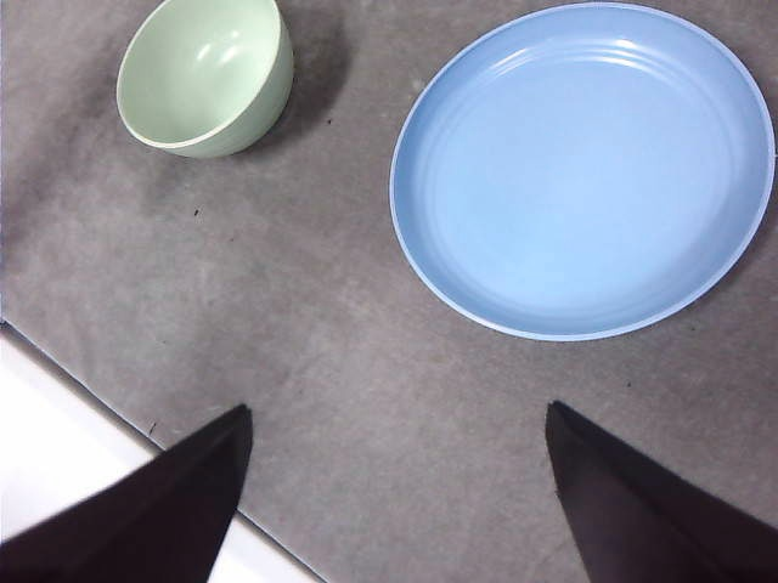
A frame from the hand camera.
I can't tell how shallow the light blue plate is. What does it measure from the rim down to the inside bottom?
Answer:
2.2 centimetres
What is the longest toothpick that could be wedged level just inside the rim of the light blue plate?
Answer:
19.3 centimetres
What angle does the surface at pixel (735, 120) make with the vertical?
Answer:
32 deg
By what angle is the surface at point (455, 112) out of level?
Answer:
25 deg
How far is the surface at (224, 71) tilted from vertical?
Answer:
81 deg
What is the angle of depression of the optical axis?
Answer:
64 deg
